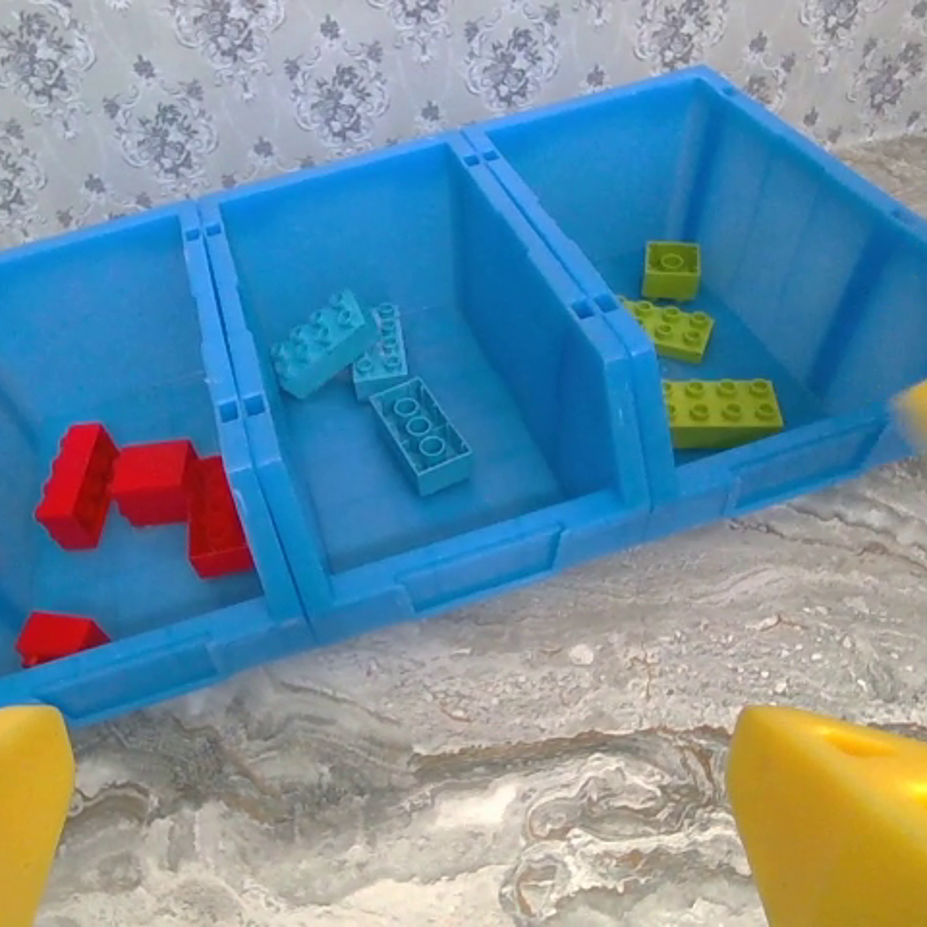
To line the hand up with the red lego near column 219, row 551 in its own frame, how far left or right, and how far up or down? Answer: left by 8.7 centimetres and down by 12.9 centimetres
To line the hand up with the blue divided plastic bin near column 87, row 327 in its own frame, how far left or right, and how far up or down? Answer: left by 17.8 centimetres and down by 4.5 centimetres
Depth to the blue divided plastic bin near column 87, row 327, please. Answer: 43.6 centimetres
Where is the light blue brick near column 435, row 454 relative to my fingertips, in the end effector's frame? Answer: right by 2.1 centimetres, down by 9.2 centimetres and forward by 28.7 centimetres
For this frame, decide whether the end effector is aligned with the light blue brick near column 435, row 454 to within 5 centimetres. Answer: no
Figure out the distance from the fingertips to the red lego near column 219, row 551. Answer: 29.4 centimetres
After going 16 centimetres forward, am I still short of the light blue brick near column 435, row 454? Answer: yes
